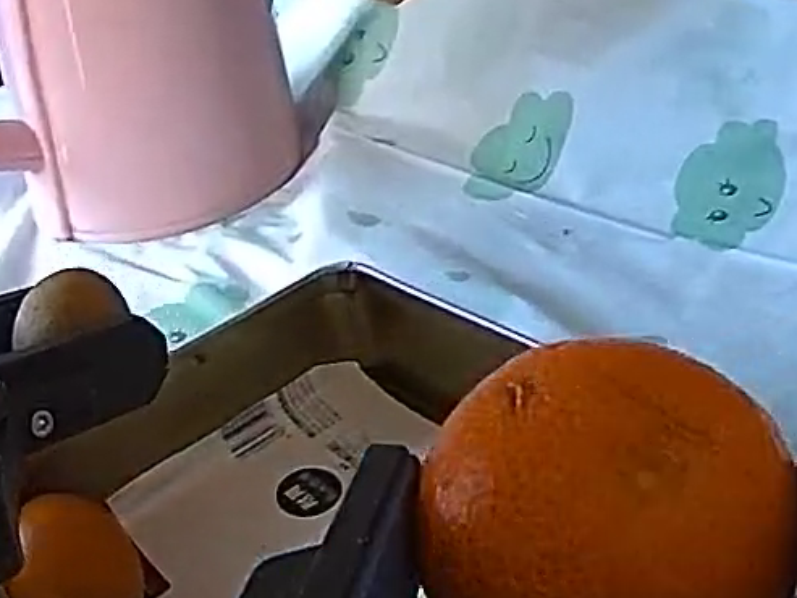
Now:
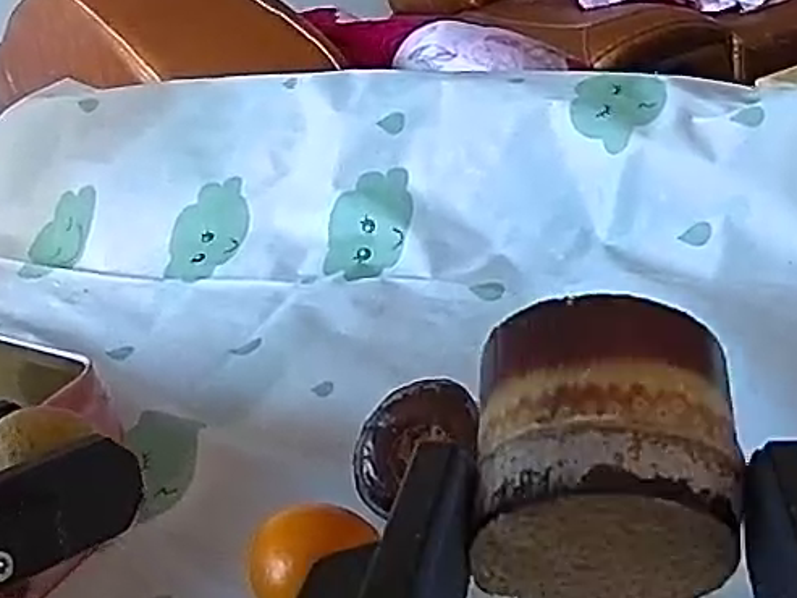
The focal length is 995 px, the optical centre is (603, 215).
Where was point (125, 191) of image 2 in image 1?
[611, 107]
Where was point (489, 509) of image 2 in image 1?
on the gripper
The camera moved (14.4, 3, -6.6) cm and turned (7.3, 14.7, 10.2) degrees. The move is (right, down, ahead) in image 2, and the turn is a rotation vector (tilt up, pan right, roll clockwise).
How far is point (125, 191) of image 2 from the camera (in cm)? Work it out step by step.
Same point in image 1: (611, 107)
Lens distortion: too large to triangulate
Depth ~ 48.0 cm
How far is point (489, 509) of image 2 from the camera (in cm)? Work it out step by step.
Same point in image 1: it moves with the camera, so can't triangulate
Depth ~ 10.8 cm
